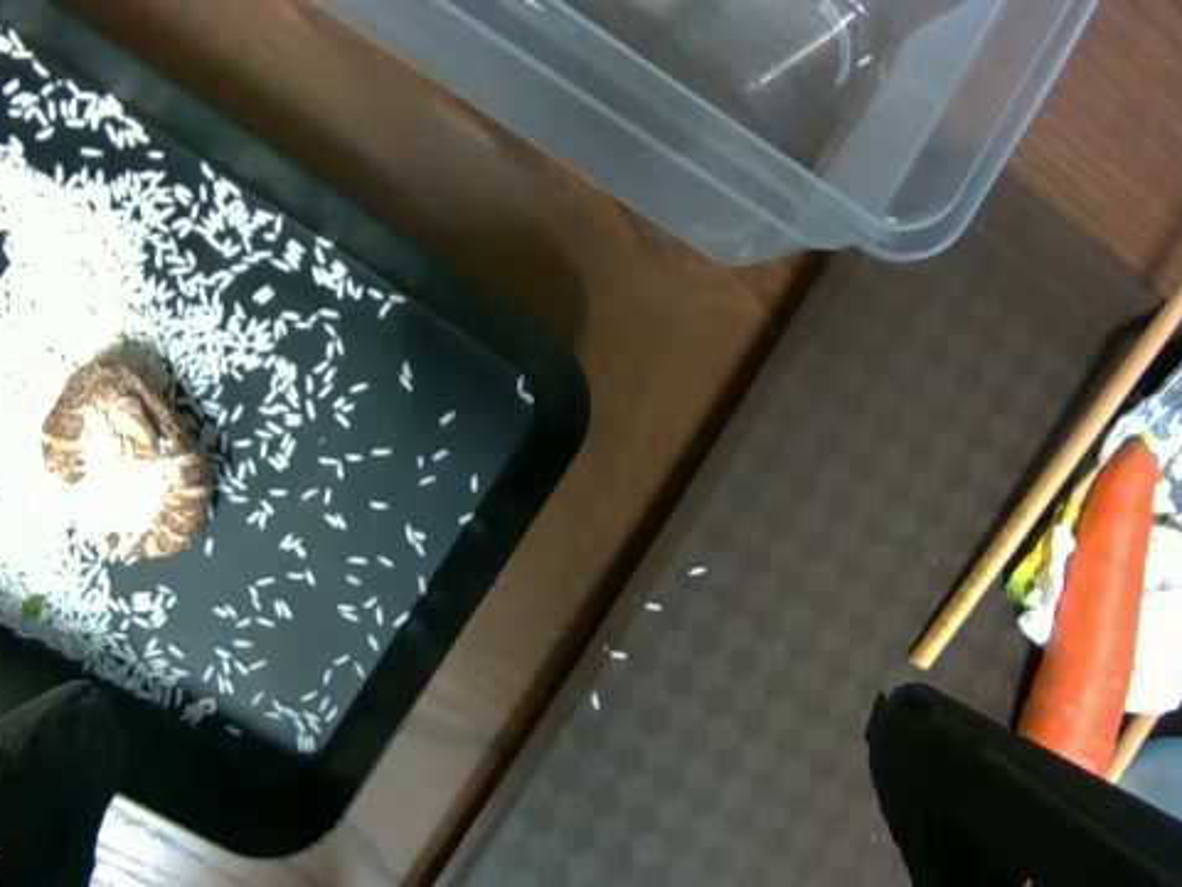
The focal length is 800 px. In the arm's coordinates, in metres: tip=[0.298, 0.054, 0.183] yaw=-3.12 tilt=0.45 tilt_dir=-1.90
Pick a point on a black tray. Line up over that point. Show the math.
Black tray: at (257, 797)
Going straight down, the gripper lands at: (408, 522)
Offset right in the picture ~ -0.052 m
Offset up in the picture ~ -0.093 m
Picture right, in the arm's axes = (cos(yaw), sin(yaw)) = (cos(-3.12), sin(-3.12)) = (-1.000, -0.022)
Picture up, in the arm's axes = (-sin(yaw), cos(yaw)) = (0.022, -1.000)
Move = offset right * picture right + offset up * picture up = -0.052 * (-1.000, -0.022) + (-0.093) * (0.022, -1.000) = (0.050, 0.094) m
New position = tip + move = (0.298, 0.054) + (0.050, 0.094) = (0.348, 0.148) m
Distance to move = sqrt(0.050**2 + 0.094**2) = 0.106 m
Lined up to begin with (within 0.02 m)? 0.106 >= 0.02, so no
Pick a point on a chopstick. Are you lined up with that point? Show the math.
Chopstick: at (978, 580)
Going straight down, the gripper lands at: (408, 522)
Offset right in the picture ~ 0.220 m
Offset up in the picture ~ -0.025 m
Picture right, in the arm's axes = (cos(yaw), sin(yaw)) = (cos(-3.12), sin(-3.12)) = (-1.000, -0.022)
Picture up, in the arm's axes = (-sin(yaw), cos(yaw)) = (0.022, -1.000)
Move = offset right * picture right + offset up * picture up = 0.220 * (-1.000, -0.022) + (-0.025) * (0.022, -1.000) = (-0.221, 0.020) m
New position = tip + move = (0.298, 0.054) + (-0.221, 0.020) = (0.077, 0.074) m
Distance to move = sqrt((-0.221)**2 + 0.020**2) = 0.222 m
Lined up (within 0.02 m)? 0.222 >= 0.02, so no
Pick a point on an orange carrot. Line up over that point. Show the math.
Orange carrot: at (1072, 715)
Going straight down, the gripper lands at: (408, 522)
Offset right in the picture ~ 0.249 m
Offset up in the picture ~ -0.074 m
Picture right, in the arm's axes = (cos(yaw), sin(yaw)) = (cos(-3.12), sin(-3.12)) = (-1.000, -0.022)
Picture up, in the arm's axes = (-sin(yaw), cos(yaw)) = (0.022, -1.000)
Move = offset right * picture right + offset up * picture up = 0.249 * (-1.000, -0.022) + (-0.074) * (0.022, -1.000) = (-0.251, 0.069) m
New position = tip + move = (0.298, 0.054) + (-0.251, 0.069) = (0.047, 0.123) m
Distance to move = sqrt((-0.251)**2 + 0.069**2) = 0.260 m
Lined up to begin with (within 0.02 m)? 0.260 >= 0.02, so no
